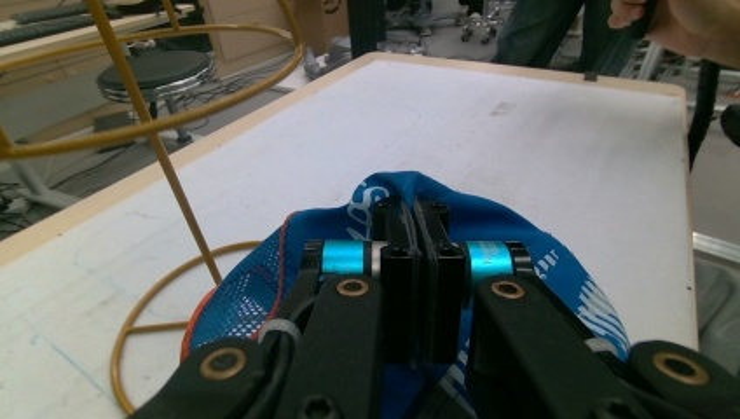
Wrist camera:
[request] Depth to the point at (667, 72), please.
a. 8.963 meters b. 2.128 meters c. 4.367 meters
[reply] b
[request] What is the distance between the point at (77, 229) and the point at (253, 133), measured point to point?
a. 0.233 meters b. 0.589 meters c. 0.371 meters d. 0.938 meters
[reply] a
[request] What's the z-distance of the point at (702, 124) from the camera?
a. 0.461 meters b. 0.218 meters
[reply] a
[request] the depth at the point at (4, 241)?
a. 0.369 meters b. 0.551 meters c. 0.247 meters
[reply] a
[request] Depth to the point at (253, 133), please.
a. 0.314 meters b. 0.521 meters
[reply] b
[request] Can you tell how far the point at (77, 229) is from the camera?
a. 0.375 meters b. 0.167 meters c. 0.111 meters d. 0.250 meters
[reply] a
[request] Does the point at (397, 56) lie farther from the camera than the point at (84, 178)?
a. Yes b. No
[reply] b
